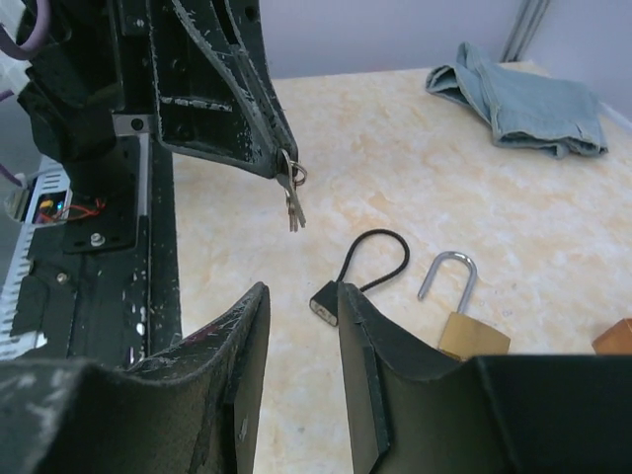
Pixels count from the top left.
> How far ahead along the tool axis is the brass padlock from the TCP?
about 73mm
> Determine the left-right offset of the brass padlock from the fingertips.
right by 140mm
